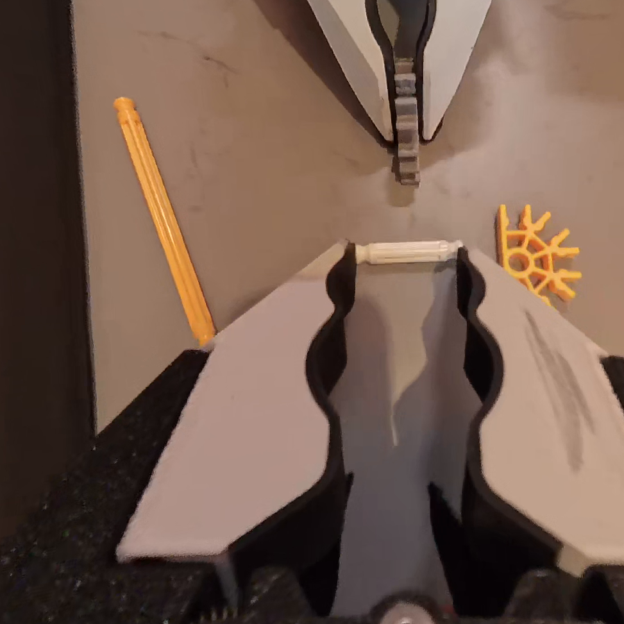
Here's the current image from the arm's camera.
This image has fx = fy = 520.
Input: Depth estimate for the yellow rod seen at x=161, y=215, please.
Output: 16.6 centimeters
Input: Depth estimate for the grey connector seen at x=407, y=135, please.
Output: 15.0 centimeters
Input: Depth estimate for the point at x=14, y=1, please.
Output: 17.6 centimeters
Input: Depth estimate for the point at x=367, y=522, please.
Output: 14.4 centimeters
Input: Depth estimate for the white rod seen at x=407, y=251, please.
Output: 15.3 centimeters
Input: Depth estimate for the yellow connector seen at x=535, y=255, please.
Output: 14.5 centimeters
